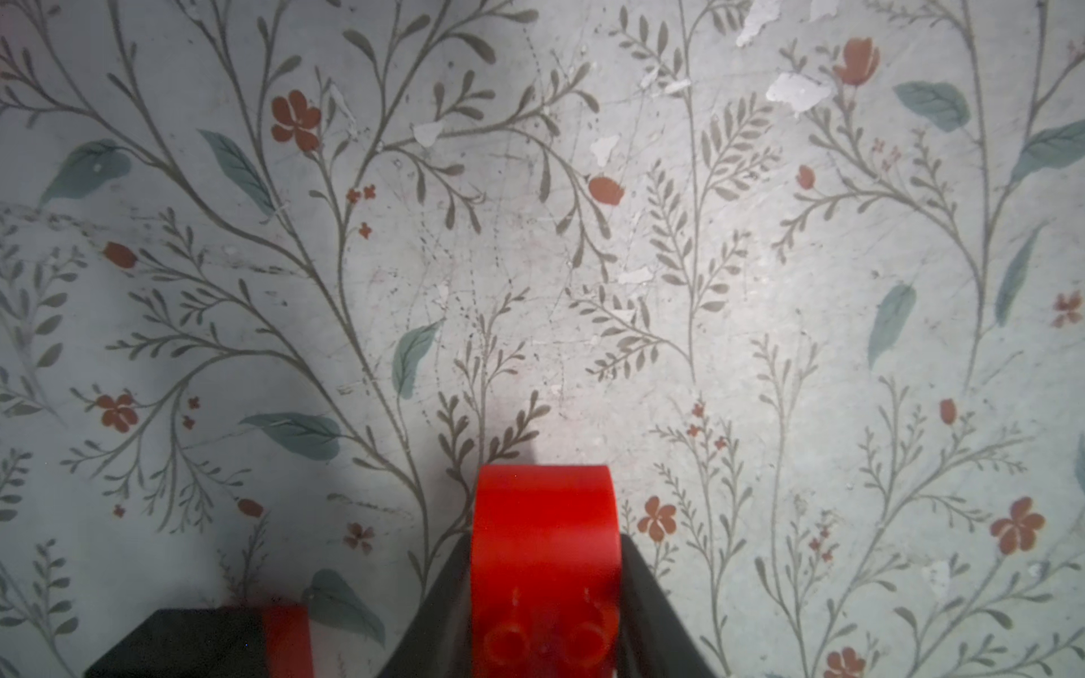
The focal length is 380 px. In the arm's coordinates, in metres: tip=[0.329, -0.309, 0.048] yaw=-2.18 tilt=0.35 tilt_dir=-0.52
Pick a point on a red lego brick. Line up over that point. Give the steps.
Red lego brick: at (544, 546)
Where the gripper would land: (542, 552)
Error right in the image ≈ 0.001 m
Error up in the image ≈ 0.012 m
Image right, in the arm's axes = (cos(yaw), sin(yaw)) = (cos(-2.18), sin(-2.18)) = (-0.572, -0.820)
Image up, in the arm's axes = (-sin(yaw), cos(yaw)) = (0.820, -0.572)
Move = error right · image right + error up · image up = 0.001 · (-0.572, -0.820) + 0.012 · (0.820, -0.572) = (0.009, -0.008) m
Goal = tip + move = (0.329, -0.309) + (0.009, -0.008) = (0.338, -0.317) m
Distance to move = √(0.009² + (-0.008)²) = 0.012 m
Lined up before moving (within 0.02 m)? 0.012 < 0.02, so yes
